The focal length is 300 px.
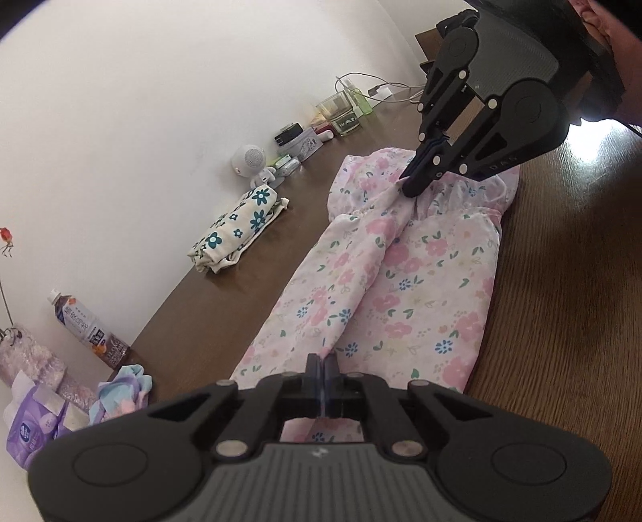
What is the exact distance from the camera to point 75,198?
1.467ft

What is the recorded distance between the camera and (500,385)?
0.119 meters

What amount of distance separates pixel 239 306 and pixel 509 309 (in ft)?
0.925

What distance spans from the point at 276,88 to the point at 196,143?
0.319m

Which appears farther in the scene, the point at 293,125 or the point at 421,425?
the point at 293,125

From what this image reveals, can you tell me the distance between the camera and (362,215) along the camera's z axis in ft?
0.812

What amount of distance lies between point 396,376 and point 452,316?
0.149ft

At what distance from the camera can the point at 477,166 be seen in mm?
156

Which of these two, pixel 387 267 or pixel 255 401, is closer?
pixel 255 401

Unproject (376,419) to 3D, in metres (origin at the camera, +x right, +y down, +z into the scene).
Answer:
(0.015, 0.034, 0.073)

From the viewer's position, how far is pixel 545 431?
53 millimetres

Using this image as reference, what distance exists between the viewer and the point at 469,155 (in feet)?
0.531

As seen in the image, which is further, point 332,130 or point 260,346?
point 332,130

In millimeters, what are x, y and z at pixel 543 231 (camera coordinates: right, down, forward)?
(151, -40, 158)

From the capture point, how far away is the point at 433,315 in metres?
0.163

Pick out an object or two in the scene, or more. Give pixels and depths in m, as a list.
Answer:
- floral garment [384,281]: 0.208 m
- worktop [562,321]: 0.116 m

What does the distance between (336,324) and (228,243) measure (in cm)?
32.4

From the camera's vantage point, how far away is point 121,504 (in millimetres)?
33
